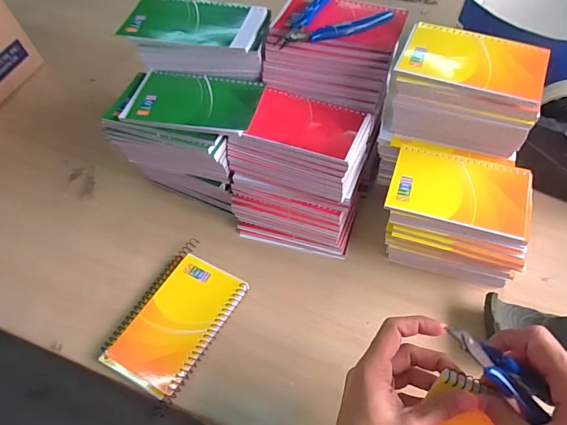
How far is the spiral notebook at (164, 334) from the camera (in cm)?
40.8
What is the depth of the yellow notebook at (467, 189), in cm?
38.4
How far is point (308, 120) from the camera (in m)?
0.398
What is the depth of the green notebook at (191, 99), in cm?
41.4
